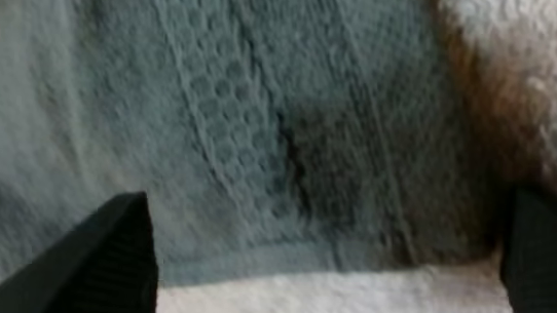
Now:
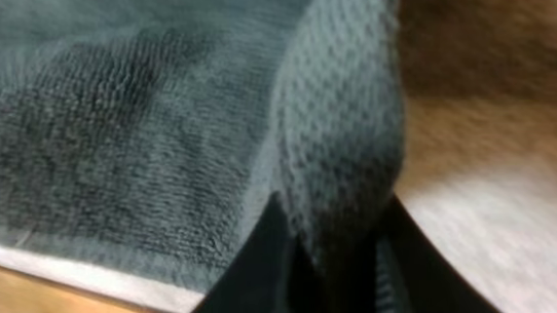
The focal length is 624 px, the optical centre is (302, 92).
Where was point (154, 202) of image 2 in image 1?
out of view
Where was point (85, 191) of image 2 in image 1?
out of view
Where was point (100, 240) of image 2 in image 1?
out of view
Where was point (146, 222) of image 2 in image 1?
out of view
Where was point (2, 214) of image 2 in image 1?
out of view
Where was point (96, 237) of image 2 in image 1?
out of view
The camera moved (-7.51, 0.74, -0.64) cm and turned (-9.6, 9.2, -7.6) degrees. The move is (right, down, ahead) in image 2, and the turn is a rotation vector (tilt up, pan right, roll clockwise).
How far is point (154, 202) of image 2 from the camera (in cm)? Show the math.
Match in image 1: out of view, so can't triangulate
Depth by eye ≈ 28.1 cm
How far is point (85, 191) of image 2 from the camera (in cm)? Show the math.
Match in image 1: out of view, so can't triangulate
Depth by eye ≈ 29.8 cm
